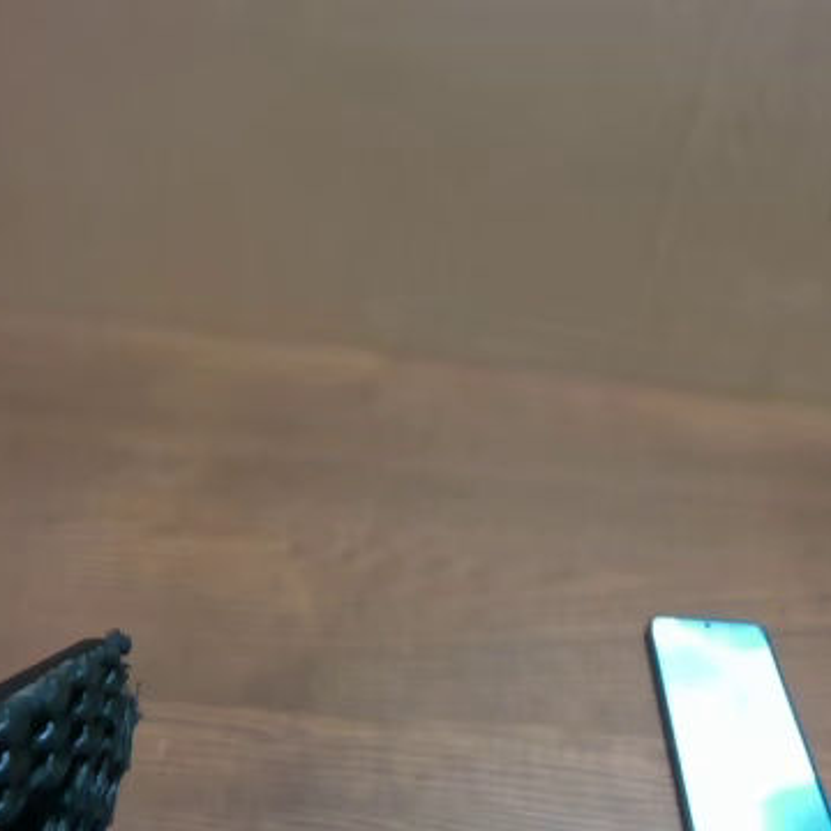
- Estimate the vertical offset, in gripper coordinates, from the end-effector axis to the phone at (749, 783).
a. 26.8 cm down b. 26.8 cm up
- a.
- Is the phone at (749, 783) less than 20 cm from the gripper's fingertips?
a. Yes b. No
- b.
